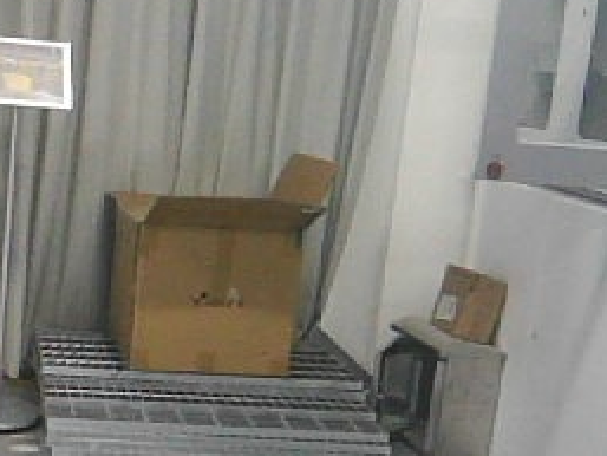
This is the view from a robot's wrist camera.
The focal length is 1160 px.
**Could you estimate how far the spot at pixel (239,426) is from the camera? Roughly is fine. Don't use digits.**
three hundred nineteen centimetres

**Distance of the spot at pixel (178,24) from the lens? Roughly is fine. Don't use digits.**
three hundred seventy-eight centimetres

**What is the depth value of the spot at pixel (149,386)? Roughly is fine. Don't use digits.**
three hundred twenty-eight centimetres

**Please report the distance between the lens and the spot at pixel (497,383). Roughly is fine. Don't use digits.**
three hundred fifty-five centimetres

